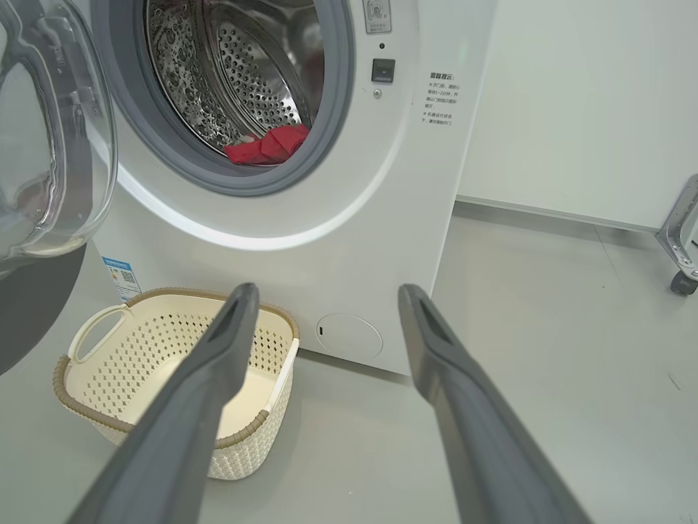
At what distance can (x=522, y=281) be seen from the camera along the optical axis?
2.750 ft

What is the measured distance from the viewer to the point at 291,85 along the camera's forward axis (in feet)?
2.369

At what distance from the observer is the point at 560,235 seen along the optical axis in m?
1.024

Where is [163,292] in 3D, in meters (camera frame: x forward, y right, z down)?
(0.517, -0.286, 0.047)

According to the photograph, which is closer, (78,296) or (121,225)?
(121,225)

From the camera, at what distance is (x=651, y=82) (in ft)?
2.556

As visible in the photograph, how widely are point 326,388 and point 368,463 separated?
13.4 centimetres

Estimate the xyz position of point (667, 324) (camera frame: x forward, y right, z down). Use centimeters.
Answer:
(73.9, 63.6, 12.7)

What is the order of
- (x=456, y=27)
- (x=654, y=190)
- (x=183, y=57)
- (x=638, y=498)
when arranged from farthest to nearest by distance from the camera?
(x=654, y=190) > (x=183, y=57) > (x=638, y=498) > (x=456, y=27)

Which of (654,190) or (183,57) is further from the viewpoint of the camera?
(654,190)

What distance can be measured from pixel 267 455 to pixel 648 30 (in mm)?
1029

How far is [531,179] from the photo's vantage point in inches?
36.62

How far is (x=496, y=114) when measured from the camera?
873 millimetres

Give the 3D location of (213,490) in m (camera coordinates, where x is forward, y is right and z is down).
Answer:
(0.411, -0.173, 0.292)

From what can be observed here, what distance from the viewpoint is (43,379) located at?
20.27 inches

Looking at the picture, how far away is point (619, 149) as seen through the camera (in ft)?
2.803

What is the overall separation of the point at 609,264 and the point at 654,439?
496mm

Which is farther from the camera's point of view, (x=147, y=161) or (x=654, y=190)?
(x=654, y=190)

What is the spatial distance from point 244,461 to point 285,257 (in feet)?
0.865

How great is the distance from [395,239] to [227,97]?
0.541 m

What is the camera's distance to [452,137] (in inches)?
14.24

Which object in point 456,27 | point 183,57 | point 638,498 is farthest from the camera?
point 183,57

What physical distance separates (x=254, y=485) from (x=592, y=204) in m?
0.973
